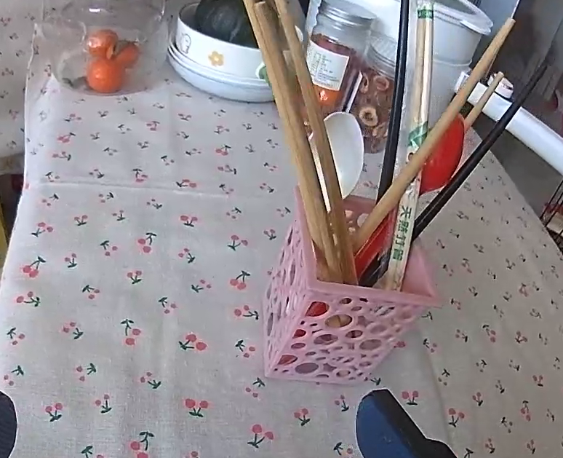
<question>Quick sanity check: the pink perforated holder at pixel x=337, y=322 more than 20 cm out from the camera? Reply YES or NO.</question>
<answer>YES.</answer>
<question>Is the cherry-print tablecloth at pixel x=172, y=363 more distant from the camera than 60 cm? Reply YES or NO.</question>
<answer>NO.</answer>
<question>Work out how far the surface at x=101, y=330 is from the camera's viewpoint. Measure in centimeters. Round it.</question>
<answer>About 27 cm.</answer>
<question>Roughly how far is the cherry-print tablecloth at pixel x=172, y=363 from the pink perforated holder at pixel x=337, y=322 in the actual scene in centimeters? Round it.</question>
<answer>About 11 cm.</answer>
<question>The surface at x=12, y=145 closer than 30 cm to the lens? Reply YES or NO.</question>
<answer>NO.</answer>
<question>depth of the surface at x=399, y=362 relative to the surface at x=299, y=348, how much more
Measure in centimeters. Round it.</question>
<answer>About 6 cm.</answer>
